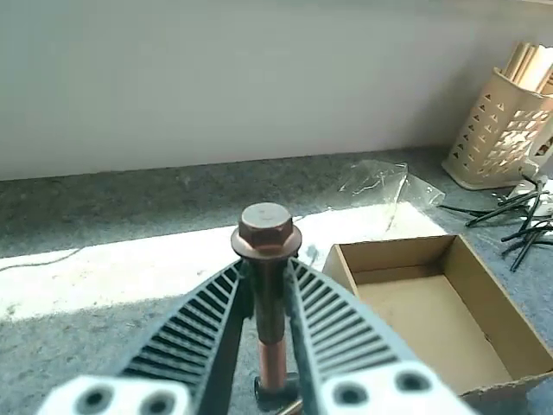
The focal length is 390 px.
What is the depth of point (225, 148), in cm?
51.8
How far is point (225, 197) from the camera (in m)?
0.494
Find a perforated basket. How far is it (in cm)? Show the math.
Pixel: (496, 140)
Edges: (475, 189), (527, 91)
Apparent span = sqrt((527 - 475)**2 + (189 - 91)**2) = 111 px
Actual span ~ 15.8 cm
Distance from the camera = focal length * actual span / apparent span = 390 * 15.8 / 111 = 55.5 cm
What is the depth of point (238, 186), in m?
0.517
